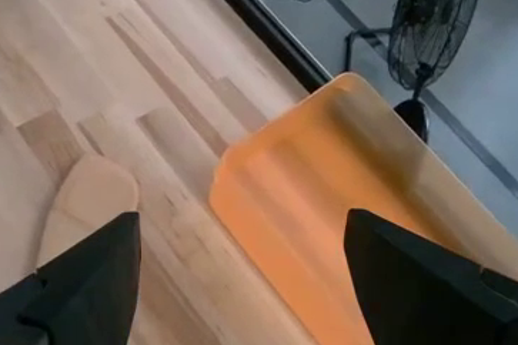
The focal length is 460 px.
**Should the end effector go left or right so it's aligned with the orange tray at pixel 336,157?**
Right

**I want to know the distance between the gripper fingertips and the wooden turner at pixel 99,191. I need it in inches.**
Roughly 11.3 inches

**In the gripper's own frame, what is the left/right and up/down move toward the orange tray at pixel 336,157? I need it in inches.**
4.6 inches right / 4.6 inches down

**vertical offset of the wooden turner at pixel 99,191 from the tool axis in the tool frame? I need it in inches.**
4.4 inches down

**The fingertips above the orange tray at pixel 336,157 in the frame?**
No

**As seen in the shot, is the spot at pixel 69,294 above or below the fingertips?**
Below

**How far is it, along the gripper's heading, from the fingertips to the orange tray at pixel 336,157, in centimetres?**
Roughly 33.5 centimetres

